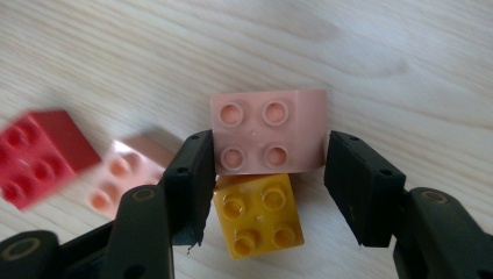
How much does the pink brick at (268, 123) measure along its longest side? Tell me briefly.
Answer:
Judging from the image, the pink brick at (268, 123) is about 1.6 inches long.
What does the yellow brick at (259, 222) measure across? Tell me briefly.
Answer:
The width across the yellow brick at (259, 222) works out to 1.1 inches.
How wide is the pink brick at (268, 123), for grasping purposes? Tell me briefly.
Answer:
The estimated width of the pink brick at (268, 123) is 1.1 inches.
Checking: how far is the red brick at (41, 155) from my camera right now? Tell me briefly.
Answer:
The estimated depth of the red brick at (41, 155) from the camera is 4.0 inches.
